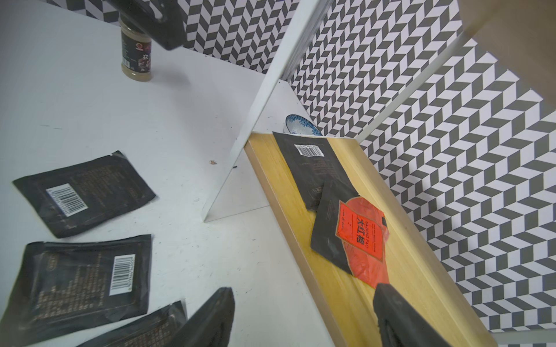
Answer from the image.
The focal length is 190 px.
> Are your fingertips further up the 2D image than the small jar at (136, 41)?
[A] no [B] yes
A
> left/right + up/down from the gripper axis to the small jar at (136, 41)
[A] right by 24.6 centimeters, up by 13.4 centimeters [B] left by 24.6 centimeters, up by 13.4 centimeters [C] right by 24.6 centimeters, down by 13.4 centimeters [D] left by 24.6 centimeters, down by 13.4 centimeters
B
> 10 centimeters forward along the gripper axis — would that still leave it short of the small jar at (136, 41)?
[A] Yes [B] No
A
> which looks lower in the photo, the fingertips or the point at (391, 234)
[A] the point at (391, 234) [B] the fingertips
B
